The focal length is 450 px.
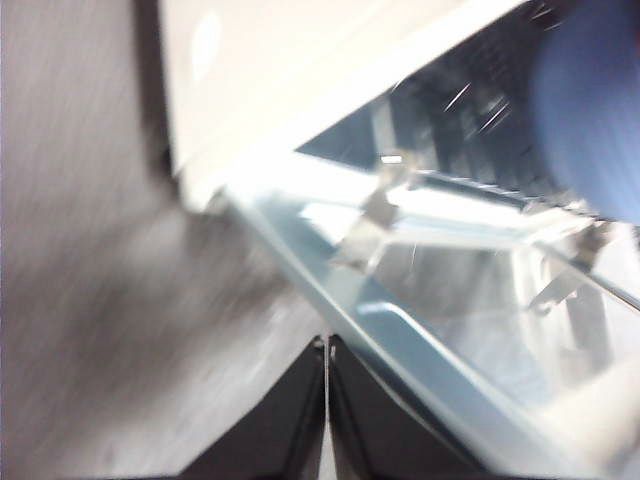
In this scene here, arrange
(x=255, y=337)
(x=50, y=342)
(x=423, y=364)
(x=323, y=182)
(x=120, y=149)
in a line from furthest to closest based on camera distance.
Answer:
(x=323, y=182), (x=255, y=337), (x=120, y=149), (x=50, y=342), (x=423, y=364)

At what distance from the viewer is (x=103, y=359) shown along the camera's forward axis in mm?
163

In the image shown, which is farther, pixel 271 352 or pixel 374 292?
pixel 271 352

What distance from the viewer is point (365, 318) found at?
0.442ft

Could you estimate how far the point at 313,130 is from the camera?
5.21 inches

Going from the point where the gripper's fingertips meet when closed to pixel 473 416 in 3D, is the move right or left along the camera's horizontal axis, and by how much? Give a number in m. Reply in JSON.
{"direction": "right", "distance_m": 0.037}

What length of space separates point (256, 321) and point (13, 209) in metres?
0.105

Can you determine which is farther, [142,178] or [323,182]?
[323,182]

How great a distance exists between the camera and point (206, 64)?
151 millimetres

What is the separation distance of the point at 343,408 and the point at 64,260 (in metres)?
0.125

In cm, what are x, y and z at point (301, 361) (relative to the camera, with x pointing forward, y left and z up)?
(10.4, 0.6, -2.8)

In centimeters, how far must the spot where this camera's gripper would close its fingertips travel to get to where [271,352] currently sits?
9.8

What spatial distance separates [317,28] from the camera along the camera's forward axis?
0.118 metres

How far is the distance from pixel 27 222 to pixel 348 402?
13.4 centimetres

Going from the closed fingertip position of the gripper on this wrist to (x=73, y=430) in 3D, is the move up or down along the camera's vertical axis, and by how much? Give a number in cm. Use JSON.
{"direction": "down", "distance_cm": 3.3}

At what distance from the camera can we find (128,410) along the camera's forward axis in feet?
0.537

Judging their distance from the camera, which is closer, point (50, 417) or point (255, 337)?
point (50, 417)

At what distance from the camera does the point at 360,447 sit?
2.85 inches

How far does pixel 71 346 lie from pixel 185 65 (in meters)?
0.105

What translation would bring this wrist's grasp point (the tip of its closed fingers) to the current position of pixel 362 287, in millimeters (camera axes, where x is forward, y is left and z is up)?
(37, -11, 13)

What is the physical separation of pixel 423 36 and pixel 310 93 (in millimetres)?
32

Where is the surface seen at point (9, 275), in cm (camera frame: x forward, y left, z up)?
(15.0, 10.5, -1.1)

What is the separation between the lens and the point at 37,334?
151 millimetres

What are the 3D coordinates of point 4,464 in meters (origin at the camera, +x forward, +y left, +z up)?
(0.135, 0.097, -0.067)

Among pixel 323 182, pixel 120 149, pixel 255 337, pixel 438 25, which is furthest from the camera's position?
pixel 323 182

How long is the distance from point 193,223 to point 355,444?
0.148 m

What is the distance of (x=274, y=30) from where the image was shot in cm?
12.8
